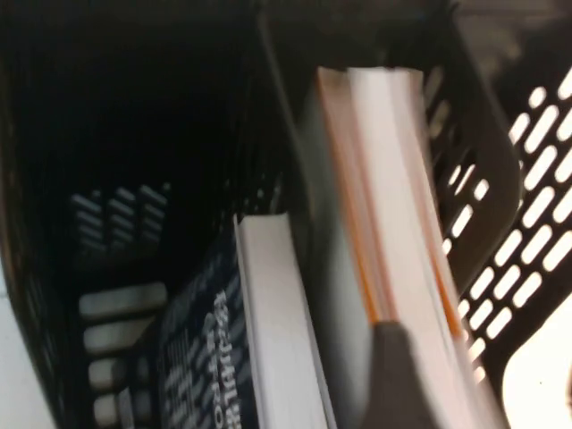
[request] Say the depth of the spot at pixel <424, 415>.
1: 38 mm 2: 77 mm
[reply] 2
